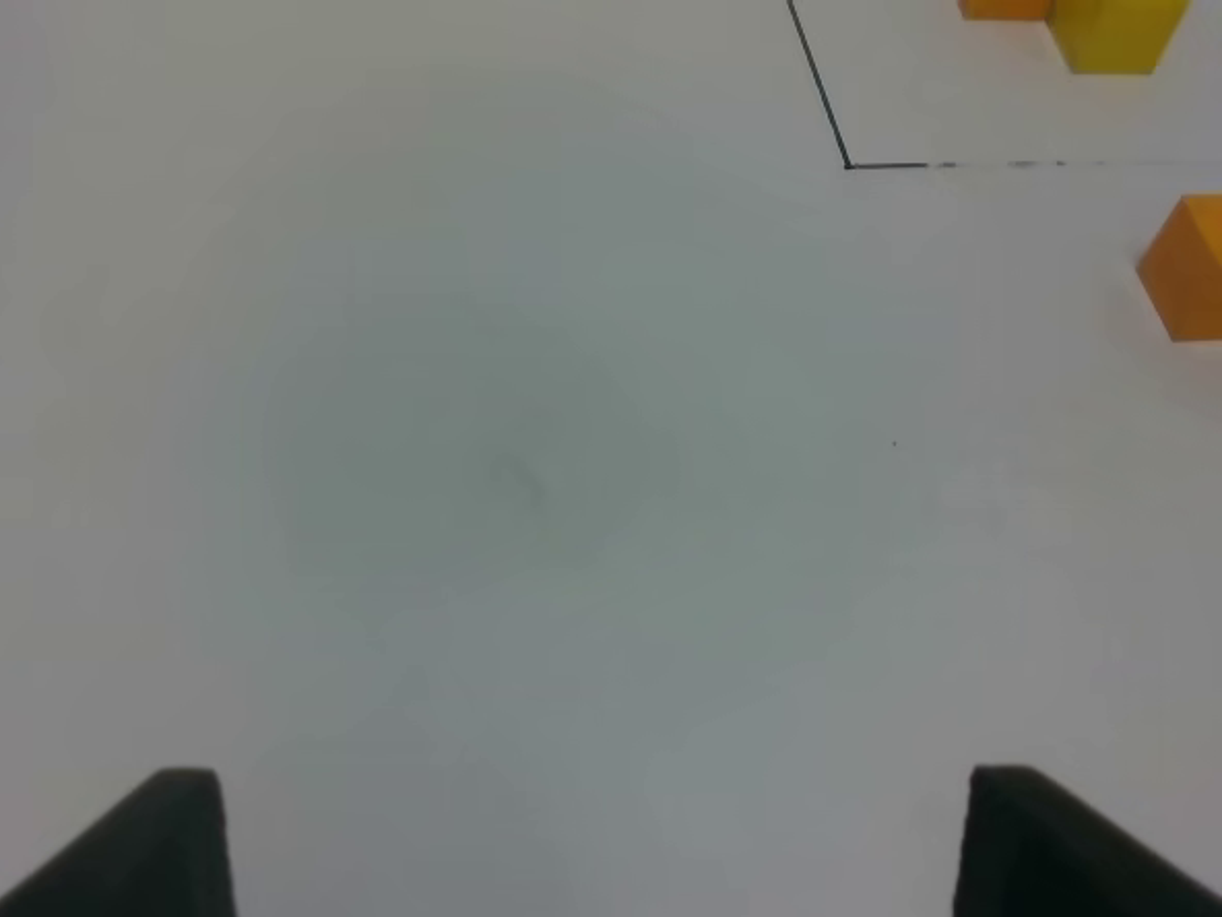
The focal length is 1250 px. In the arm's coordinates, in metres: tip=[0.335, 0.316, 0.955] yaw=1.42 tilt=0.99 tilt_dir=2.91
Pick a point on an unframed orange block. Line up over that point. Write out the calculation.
Unframed orange block: at (1185, 267)
Where the gripper would land: below the image
Gap right in the image ≈ 0.250 m
Gap up in the image ≈ 0.283 m
Image right, in the arm's axes = (cos(yaw), sin(yaw)) = (cos(1.42), sin(1.42)) = (0.150, 0.989)
Image up, in the arm's axes = (-sin(yaw), cos(yaw)) = (-0.989, 0.150)
Move = gap right × image right + gap up × image up = 0.250 × (0.150, 0.989) + 0.283 × (-0.989, 0.150) = (-0.242, 0.290) m
New position = tip + move = (0.335, 0.316) + (-0.242, 0.290) = (0.093, 0.606) m
Distance to move = √((-0.242)² + 0.290²) = 0.378 m
Lined up before moving (within 0.02 m)? 0.378 ≥ 0.02, so no
